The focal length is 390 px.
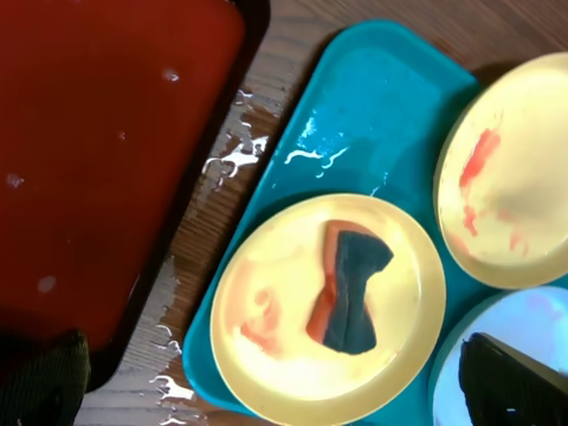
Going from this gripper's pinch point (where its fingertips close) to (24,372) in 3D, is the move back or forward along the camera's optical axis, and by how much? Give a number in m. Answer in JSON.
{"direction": "back", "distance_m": 0.025}

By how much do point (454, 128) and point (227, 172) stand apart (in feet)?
0.559

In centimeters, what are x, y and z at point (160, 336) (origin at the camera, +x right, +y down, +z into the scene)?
(-9.0, 9.0, 27.5)

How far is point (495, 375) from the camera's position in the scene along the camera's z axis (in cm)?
8.2

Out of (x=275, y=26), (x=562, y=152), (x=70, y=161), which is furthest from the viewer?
(x=562, y=152)

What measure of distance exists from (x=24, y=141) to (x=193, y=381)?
19.4 centimetres

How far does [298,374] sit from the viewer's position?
1.009 ft

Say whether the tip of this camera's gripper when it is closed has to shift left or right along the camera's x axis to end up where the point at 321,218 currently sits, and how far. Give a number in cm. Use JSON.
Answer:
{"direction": "right", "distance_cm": 3.0}

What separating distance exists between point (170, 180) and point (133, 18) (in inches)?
4.00

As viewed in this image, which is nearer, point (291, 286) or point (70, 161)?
point (70, 161)

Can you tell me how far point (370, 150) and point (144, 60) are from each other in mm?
169

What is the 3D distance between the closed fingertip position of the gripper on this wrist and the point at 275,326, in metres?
0.206

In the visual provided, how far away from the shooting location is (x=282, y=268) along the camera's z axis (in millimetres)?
289

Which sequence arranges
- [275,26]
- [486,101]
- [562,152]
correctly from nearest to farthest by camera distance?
[275,26] < [486,101] < [562,152]

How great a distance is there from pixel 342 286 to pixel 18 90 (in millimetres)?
244

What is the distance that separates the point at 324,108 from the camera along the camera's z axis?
0.909 ft

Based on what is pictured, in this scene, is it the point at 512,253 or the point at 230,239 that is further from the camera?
the point at 512,253

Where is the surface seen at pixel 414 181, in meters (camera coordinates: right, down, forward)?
(0.104, -0.025, 0.308)

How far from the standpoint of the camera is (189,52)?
9.64 inches

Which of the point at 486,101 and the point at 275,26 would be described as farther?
the point at 486,101

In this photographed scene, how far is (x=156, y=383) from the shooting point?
0.280 metres

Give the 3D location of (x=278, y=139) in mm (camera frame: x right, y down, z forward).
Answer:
(-4, -53, 275)

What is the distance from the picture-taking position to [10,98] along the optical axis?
22.2 centimetres

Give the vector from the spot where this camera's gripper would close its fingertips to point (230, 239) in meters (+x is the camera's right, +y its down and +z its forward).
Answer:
(-0.036, -0.015, 0.182)

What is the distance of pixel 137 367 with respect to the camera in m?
0.274

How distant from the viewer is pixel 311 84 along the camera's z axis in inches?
10.23

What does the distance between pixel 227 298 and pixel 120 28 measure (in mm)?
191
